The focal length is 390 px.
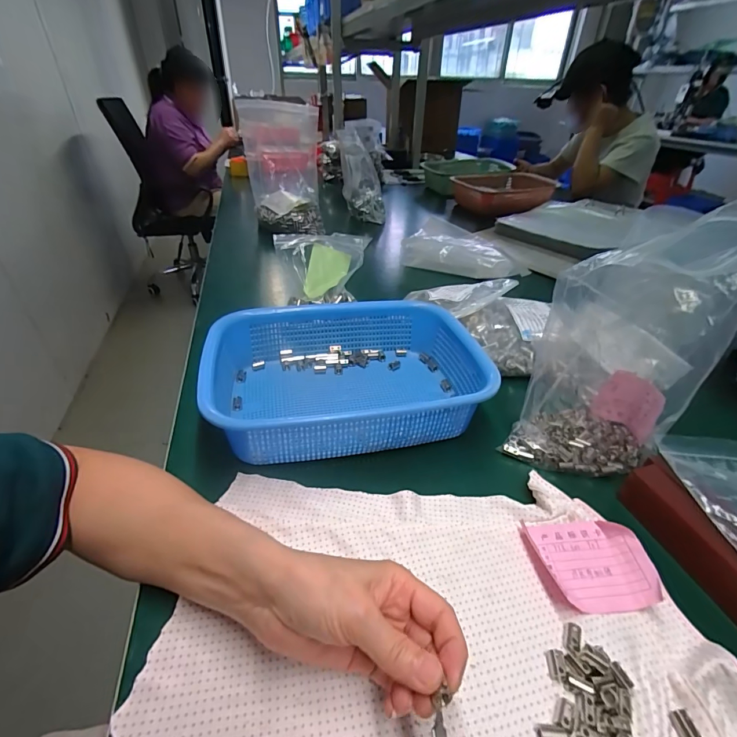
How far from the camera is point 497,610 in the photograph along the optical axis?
0.28 metres

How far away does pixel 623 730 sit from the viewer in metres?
0.22

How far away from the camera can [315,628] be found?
20.6 cm

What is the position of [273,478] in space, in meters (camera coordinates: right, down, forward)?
(-0.087, 0.101, 0.360)

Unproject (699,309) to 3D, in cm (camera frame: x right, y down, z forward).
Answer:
(28.8, -5.1, 34.2)

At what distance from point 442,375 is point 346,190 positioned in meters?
0.79

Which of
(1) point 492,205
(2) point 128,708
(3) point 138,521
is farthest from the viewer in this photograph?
(1) point 492,205

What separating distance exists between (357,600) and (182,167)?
232.1cm

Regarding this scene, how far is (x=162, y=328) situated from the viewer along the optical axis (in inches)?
92.53

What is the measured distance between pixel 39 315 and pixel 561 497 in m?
2.44

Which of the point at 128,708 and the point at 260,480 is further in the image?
the point at 260,480

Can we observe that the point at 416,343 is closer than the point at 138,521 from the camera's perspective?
No

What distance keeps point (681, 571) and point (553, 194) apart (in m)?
1.11

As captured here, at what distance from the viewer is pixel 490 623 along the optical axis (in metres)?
0.27

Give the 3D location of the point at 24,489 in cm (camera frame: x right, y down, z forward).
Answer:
(-21.4, 7.5, 24.4)

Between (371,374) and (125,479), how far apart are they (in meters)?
0.29

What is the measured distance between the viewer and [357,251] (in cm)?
66.0

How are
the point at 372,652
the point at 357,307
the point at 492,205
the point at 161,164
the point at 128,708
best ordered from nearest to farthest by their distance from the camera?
the point at 372,652 → the point at 128,708 → the point at 357,307 → the point at 492,205 → the point at 161,164

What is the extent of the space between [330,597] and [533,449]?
264 mm

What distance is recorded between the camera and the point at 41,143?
1.75 m

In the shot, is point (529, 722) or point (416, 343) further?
point (416, 343)

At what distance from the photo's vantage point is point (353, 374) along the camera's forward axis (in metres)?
0.49

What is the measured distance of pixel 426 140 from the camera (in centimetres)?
203.1
